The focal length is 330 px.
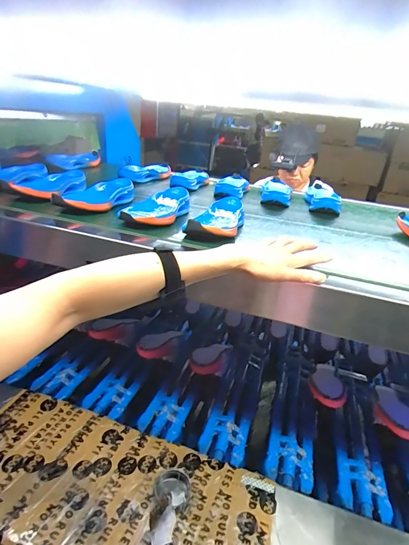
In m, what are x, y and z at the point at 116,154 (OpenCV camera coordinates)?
(-0.368, -0.495, 1.370)

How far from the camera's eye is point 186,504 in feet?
1.761

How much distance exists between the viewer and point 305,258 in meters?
0.510

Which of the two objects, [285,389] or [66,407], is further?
[285,389]

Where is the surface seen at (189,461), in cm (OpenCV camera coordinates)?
(-2.8, 34.8, 60.3)

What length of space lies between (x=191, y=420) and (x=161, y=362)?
231 millimetres

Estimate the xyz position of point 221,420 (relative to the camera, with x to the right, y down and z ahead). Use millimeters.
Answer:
(37, 331, 730)

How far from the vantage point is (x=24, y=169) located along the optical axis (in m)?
0.819

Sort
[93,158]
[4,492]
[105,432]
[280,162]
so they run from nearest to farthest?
[4,492] → [105,432] → [93,158] → [280,162]

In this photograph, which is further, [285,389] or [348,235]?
[285,389]

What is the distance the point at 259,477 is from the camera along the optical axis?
1.927ft

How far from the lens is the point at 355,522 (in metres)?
0.540

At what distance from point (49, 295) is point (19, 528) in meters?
0.406

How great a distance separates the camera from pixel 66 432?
2.097 feet

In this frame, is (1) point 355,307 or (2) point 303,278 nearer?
(2) point 303,278

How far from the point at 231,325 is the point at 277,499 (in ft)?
1.673

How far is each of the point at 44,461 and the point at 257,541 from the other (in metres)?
0.382

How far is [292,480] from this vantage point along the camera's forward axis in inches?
24.73

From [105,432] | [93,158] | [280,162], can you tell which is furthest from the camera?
[280,162]

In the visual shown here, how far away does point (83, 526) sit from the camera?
49.8 cm

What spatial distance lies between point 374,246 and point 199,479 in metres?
0.552

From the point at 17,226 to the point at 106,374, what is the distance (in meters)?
0.424

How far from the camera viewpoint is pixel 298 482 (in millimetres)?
629
